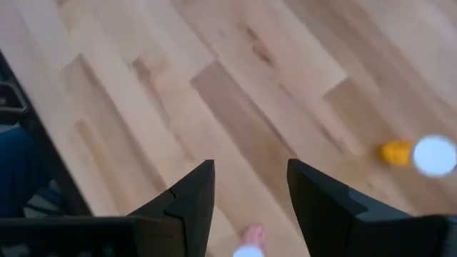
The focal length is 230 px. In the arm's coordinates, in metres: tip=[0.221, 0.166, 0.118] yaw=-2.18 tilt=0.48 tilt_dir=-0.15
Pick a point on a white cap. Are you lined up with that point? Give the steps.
White cap: pixel (435, 149)
Spot straight below the gripper: (272, 155)
Offset right in the picture ≈ 0.113 m
Offset up in the picture ≈ 0.007 m
Picture right, in the arm's axes = (cos(yaw), sin(yaw)) = (cos(-2.18), sin(-2.18)) = (-0.572, -0.820)
Picture up, in the arm's axes = (-sin(yaw), cos(yaw)) = (0.820, -0.572)
Move = offset right * picture right + offset up * picture up = 0.113 * (-0.572, -0.820) + 0.007 * (0.820, -0.572) = (-0.059, -0.097) m
Target = tip + move = (0.221, 0.166) + (-0.059, -0.097) = (0.162, 0.069) m
Distance to move = sqrt((-0.059)^2 + (-0.097)^2) = 0.114 m
Lined up (within 0.02 m)? 0.114 >= 0.02, so no
